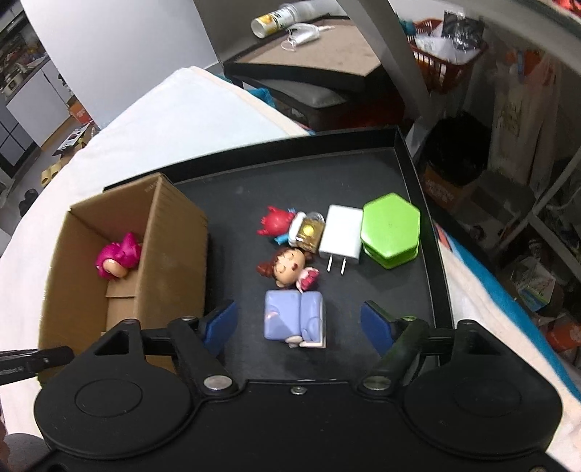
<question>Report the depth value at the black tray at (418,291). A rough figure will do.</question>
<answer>228 millimeters.</answer>
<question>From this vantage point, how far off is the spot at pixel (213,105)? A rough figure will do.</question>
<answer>418 millimeters.</answer>
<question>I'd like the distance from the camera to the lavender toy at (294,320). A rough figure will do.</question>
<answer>195 millimeters.</answer>
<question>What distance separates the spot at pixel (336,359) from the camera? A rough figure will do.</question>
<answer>215 millimeters.</answer>
